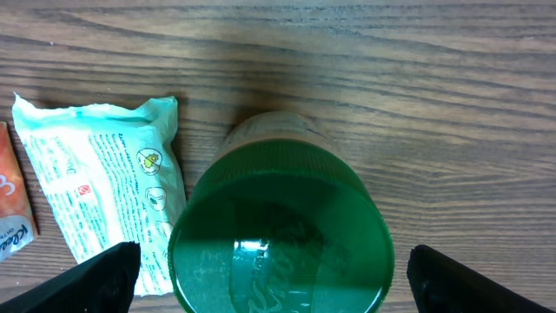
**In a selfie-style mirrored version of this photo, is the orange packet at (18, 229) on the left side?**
no

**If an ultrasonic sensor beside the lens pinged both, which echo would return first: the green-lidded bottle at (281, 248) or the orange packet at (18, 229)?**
the green-lidded bottle

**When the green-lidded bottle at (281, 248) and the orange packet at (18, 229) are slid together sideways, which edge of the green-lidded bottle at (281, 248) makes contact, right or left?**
left

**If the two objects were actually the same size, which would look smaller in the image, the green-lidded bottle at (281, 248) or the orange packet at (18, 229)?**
the orange packet

